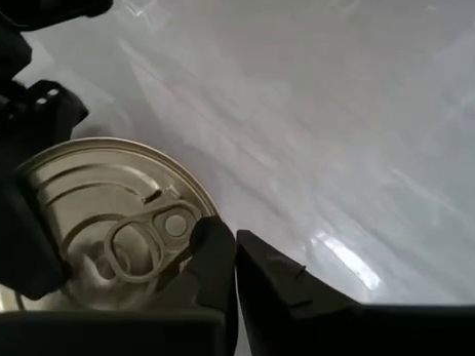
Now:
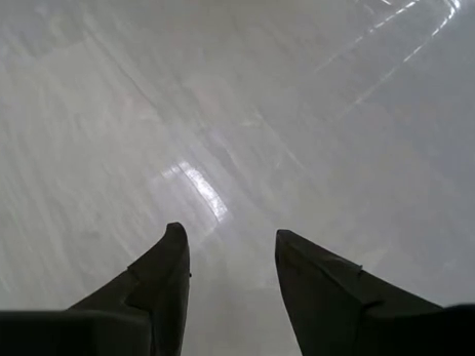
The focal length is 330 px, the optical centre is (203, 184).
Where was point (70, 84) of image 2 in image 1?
[316, 110]
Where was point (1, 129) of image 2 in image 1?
[254, 170]
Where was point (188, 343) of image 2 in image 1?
out of view
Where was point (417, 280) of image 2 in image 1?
out of view
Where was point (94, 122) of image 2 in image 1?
[360, 144]
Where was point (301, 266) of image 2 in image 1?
on the gripper
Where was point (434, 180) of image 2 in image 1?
out of view
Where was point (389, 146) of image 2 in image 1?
out of view
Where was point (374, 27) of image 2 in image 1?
out of view
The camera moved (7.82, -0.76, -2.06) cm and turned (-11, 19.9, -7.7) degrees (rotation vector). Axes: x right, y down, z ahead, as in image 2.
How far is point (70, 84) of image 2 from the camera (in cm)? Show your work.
Match in image 1: (316, 110)
Lens distortion: small
Corrected for the turn = (316, 110) rotated by (11, -19.9, 7.7) degrees = (213, 55)
Parallax in x = 213 - 70 = 143 px
Pixels from centre = 213 - 203 = 10 px
Depth = (focal length * move right - pixels from centre * move ahead) / parallax = (330 * 7.82 - 10 * (-2.06)) / 143 = (2580.6 - (-20.6)) / 143 = 2601.2 / 143 = 18.2 cm
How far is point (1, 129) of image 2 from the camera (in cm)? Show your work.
Match in image 1: (254, 170)
Lens distortion: small
Corrected for the turn = (254, 170) rotated by (11, -19.9, 7.7) degrees = (144, 104)
Parallax in x = 144 - 1 = 143 px
Pixels from centre = 144 - 203 = -59 px
Depth = (focal length * move right - pixels from centre * move ahead) / parallax = (330 * 7.82 - (-59) * (-2.06)) / 143 = (2580.6 - 121.54) / 143 = 2459.06 / 143 = 17.2 cm
